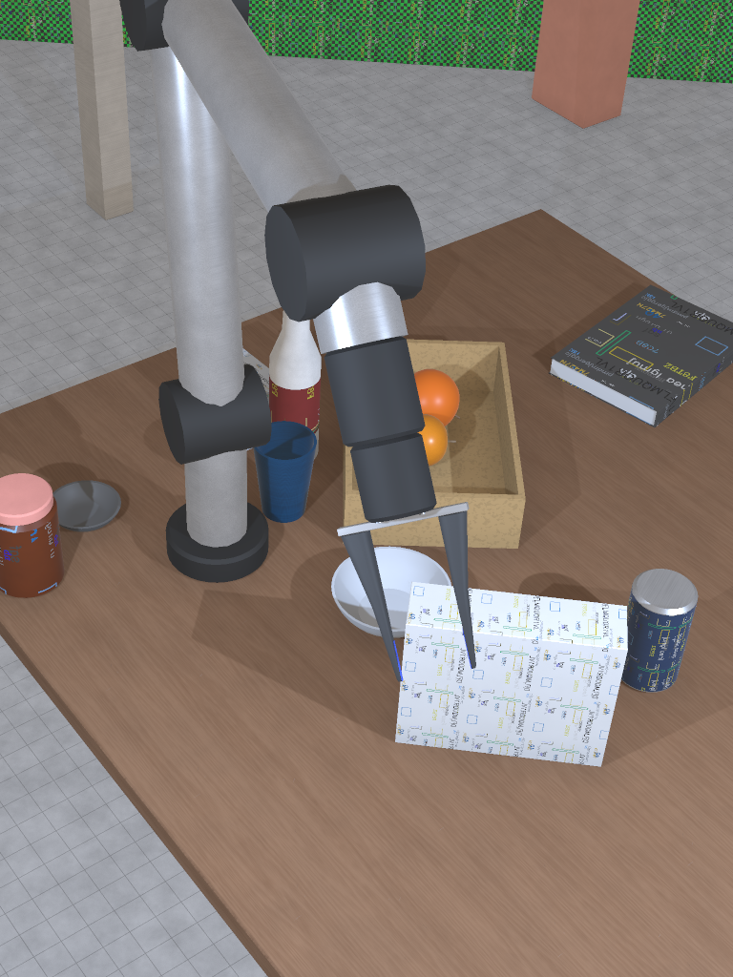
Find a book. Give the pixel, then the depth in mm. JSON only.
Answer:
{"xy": [648, 355], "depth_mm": 2007}

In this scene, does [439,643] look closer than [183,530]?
Yes

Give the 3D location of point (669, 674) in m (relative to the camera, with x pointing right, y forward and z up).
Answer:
(0.311, 1.575, -0.191)

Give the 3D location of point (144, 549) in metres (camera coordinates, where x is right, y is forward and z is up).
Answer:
(-0.249, 1.721, -0.068)

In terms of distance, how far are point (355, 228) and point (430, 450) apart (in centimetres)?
72.4

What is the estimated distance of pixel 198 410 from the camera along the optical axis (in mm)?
1550

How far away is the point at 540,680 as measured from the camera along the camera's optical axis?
56.86 inches

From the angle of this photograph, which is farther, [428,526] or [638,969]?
[428,526]

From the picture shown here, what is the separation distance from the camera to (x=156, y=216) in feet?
13.369

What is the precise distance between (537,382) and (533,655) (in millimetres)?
646

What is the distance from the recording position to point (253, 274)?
3.884 metres

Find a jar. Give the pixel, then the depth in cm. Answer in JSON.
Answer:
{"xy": [29, 537], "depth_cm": 159.2}

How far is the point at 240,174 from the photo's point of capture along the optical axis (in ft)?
13.990

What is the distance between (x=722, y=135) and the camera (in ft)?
14.994

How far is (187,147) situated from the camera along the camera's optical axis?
140.6 cm

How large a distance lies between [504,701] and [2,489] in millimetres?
568

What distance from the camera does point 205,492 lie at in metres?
1.629

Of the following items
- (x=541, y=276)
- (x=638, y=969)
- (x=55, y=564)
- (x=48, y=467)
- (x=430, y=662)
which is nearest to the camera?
(x=638, y=969)

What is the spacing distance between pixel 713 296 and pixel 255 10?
70.31 inches
